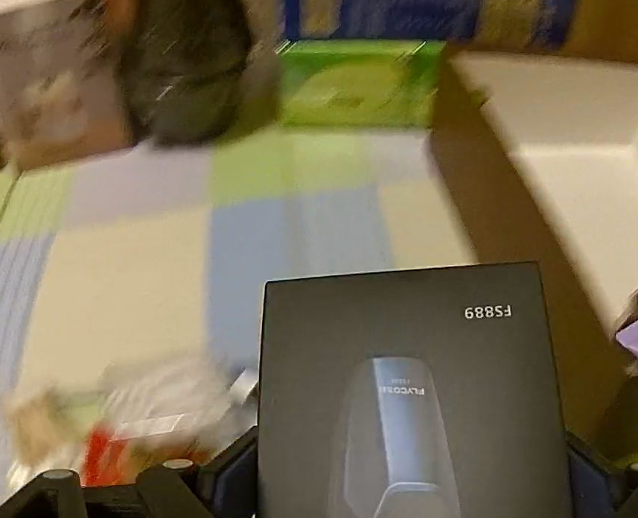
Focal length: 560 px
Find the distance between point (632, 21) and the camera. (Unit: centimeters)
Roughly 70.9 centimeters from the viewpoint.
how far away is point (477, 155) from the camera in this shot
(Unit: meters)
Around 0.392 meters.
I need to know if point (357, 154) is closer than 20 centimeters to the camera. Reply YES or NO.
NO
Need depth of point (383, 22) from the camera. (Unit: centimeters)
Looks like 47.6 centimeters.
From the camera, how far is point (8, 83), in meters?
Its depth is about 0.447 meters.
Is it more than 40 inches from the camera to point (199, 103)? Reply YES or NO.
NO
